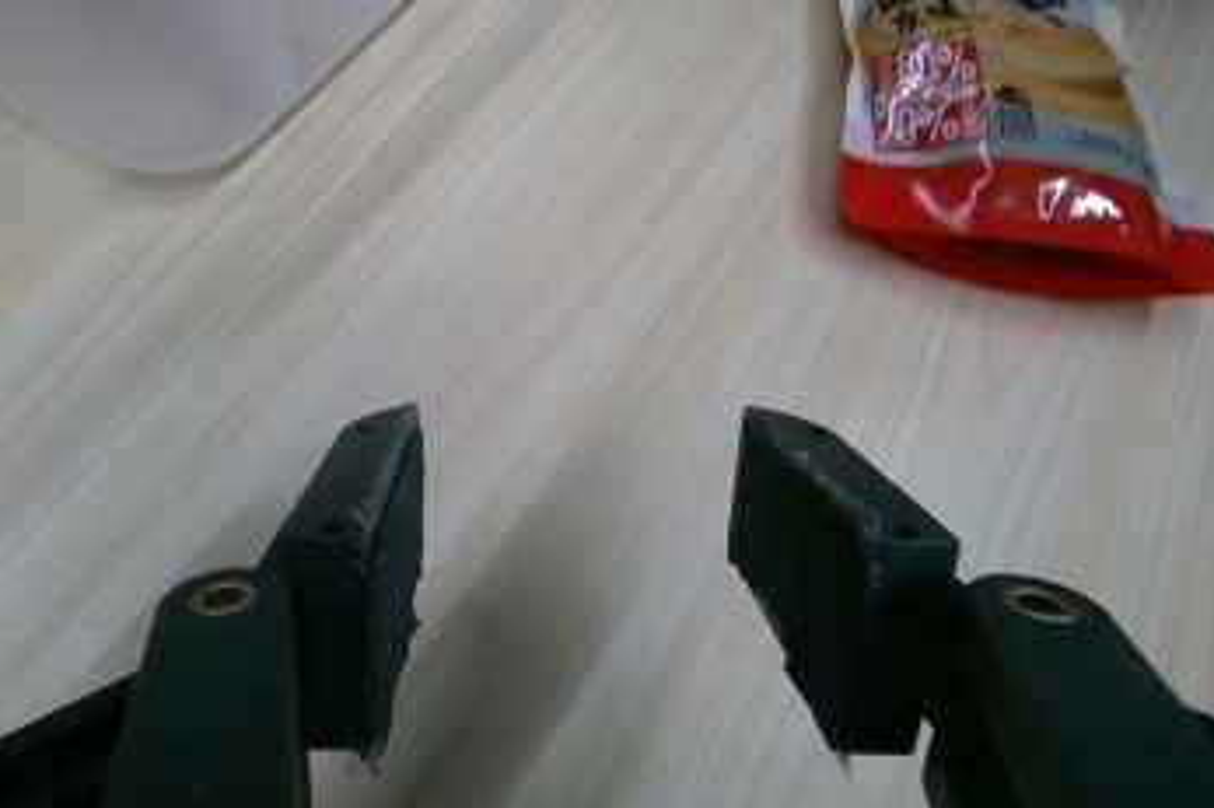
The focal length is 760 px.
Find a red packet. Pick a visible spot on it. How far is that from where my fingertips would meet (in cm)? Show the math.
Where the fingertips would meet: at (579, 470), depth ≈ 11.4 cm
Red packet: at (1005, 180), depth ≈ 16.0 cm
Forward = object depth − fingertip depth = 16.0 − 11.4 = 4.6 cm
Right of the fingertips ≈ 9.5 cm
Down from the fingertips ≈ -5.9 cm
Total distance = √(forward² + right² + down²) = √(4.6² + 9.5² + (-5.9)²) = 12.1 cm
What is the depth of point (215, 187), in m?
0.152
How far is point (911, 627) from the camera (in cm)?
7.1
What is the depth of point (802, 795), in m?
0.125
